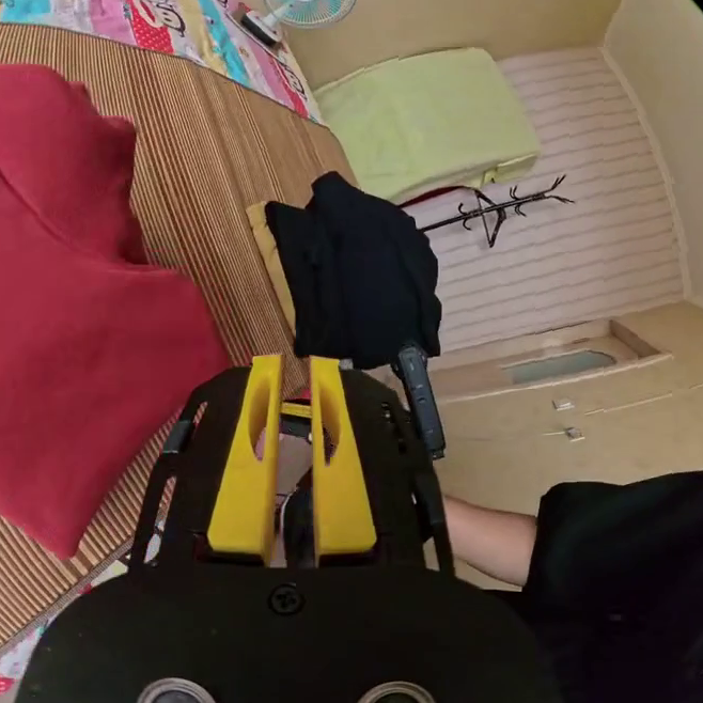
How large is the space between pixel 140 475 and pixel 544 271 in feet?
9.041

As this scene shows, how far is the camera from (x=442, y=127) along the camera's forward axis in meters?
1.645

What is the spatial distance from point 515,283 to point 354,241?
2.272 metres

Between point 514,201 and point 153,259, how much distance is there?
2.464m

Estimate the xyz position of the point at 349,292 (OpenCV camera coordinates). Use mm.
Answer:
(-1, -97, 490)

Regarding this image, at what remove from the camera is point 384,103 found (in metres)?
1.609

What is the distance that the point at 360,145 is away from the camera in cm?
173.3

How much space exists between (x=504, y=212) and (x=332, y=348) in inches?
87.84

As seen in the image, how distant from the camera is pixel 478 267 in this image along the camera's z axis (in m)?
2.309

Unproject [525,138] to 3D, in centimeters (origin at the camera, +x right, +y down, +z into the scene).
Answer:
(123.8, -142.5, 159.5)

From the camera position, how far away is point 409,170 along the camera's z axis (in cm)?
177.1

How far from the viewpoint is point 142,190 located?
0.320m

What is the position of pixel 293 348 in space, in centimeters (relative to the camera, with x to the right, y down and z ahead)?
(-10.5, -0.5, 54.2)

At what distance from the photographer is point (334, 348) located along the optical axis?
19.95 inches

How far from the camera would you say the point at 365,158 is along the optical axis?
176.3 centimetres

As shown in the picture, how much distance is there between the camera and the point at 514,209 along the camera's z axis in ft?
6.703
